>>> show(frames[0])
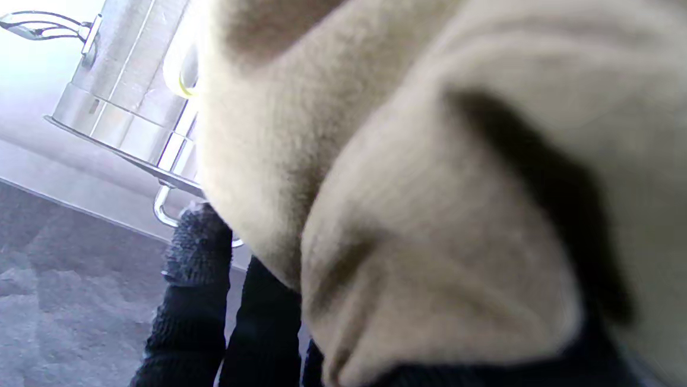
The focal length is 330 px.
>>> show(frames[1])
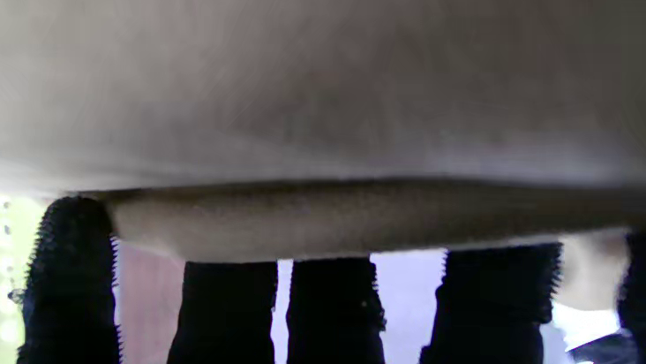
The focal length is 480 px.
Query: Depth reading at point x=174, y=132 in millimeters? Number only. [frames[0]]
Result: 285
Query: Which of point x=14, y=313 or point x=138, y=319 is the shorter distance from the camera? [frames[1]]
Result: point x=14, y=313
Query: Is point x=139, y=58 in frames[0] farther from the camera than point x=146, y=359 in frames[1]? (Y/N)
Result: N
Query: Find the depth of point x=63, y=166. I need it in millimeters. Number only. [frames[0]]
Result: 259
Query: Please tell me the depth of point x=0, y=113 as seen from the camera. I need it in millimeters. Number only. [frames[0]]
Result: 240
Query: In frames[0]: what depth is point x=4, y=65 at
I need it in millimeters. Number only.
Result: 238
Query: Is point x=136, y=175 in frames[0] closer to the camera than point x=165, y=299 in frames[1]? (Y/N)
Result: Y
